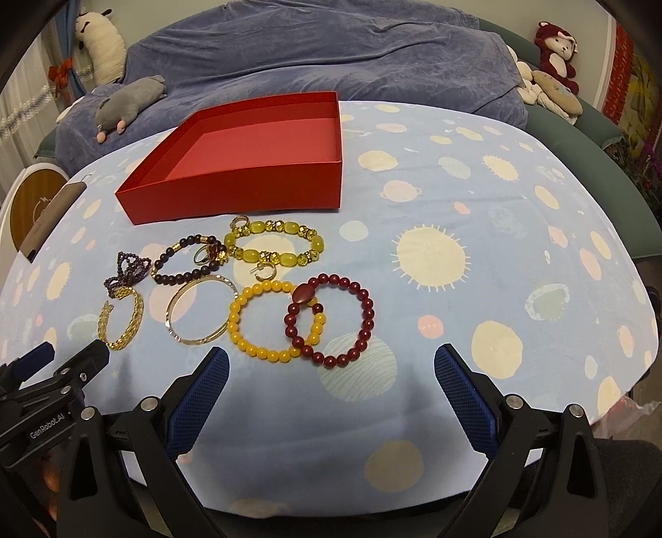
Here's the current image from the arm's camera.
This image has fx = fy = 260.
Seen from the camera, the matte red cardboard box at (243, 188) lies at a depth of 20.4 cm.
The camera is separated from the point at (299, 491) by 10.9 cm.
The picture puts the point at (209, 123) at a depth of 34.7 cm.
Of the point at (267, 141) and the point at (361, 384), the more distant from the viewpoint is the point at (267, 141).
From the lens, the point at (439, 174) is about 26.8 cm away.
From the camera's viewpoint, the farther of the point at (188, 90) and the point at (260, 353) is the point at (188, 90).
